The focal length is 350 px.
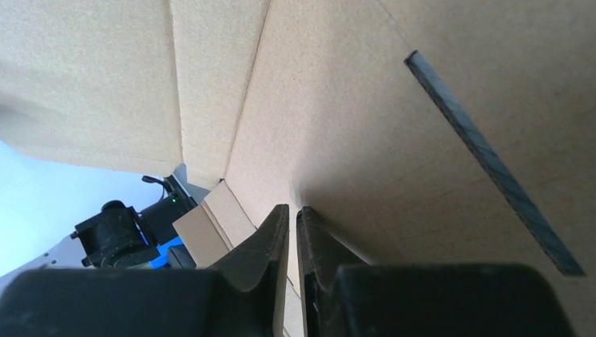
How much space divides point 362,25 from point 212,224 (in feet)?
0.717

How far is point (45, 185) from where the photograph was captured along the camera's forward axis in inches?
26.76

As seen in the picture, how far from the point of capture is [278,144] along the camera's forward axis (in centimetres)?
14.2

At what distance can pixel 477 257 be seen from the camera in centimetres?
7.4

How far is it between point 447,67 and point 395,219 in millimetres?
45

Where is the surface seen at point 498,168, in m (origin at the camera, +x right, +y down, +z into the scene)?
(0.036, 0.000, 0.061)

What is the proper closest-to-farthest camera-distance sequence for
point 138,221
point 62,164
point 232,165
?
point 232,165, point 138,221, point 62,164

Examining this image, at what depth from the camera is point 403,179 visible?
3.31 inches

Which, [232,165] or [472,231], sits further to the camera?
[232,165]

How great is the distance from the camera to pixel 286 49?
106 millimetres

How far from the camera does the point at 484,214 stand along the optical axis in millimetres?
68

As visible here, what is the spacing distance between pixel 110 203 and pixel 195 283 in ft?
1.788

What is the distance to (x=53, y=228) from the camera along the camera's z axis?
72.8cm

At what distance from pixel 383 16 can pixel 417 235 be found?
53mm

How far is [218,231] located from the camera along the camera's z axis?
10.37 inches

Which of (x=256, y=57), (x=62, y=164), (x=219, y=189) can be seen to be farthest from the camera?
(x=62, y=164)

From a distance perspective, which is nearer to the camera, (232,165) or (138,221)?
(232,165)

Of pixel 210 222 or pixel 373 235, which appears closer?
pixel 373 235

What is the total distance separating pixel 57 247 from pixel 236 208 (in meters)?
0.362

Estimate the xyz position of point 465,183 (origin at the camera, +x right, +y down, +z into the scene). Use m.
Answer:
(0.034, 0.003, 0.069)

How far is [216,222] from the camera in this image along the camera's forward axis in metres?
0.265

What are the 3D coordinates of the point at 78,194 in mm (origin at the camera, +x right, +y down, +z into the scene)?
(-467, 55, 731)
